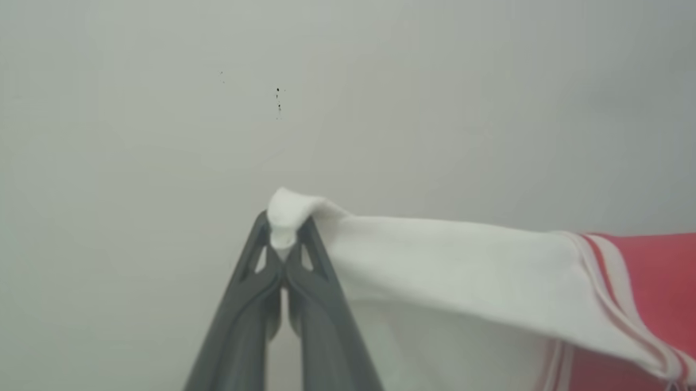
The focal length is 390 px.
The 3D distance between the point at x=5, y=302 and the point at x=402, y=28 comes to 0.739 meters.
Between the point at x=211, y=168 and the point at x=560, y=192, the one more in the foreground is the point at x=211, y=168.
A string stretched from the point at x=171, y=249 to the point at x=560, y=192 would measure 0.724 meters.
Measured from the camera, the point at x=454, y=10 is 0.677 meters away.
Looking through the camera, the point at x=171, y=249 is about 0.564 meters away.
